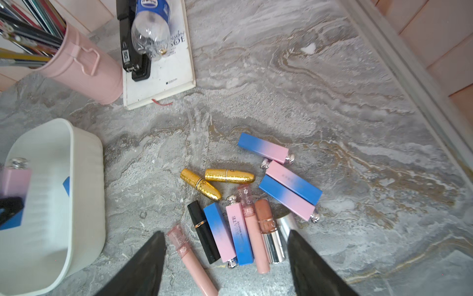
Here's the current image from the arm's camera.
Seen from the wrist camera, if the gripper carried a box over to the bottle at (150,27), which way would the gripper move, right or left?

left

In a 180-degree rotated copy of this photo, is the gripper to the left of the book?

yes

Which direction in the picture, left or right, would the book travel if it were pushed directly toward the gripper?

right

